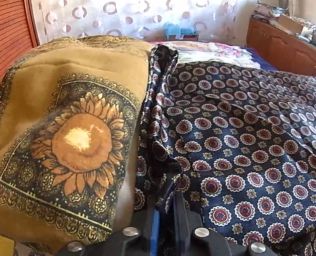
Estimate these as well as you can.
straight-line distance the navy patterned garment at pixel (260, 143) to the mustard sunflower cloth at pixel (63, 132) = 17 cm
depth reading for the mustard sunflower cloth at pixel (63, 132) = 8 cm
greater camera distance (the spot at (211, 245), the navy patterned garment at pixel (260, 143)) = The navy patterned garment at pixel (260, 143)
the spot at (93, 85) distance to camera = 12 cm
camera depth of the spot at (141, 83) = 15 cm
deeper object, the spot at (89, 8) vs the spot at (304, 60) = The spot at (89, 8)
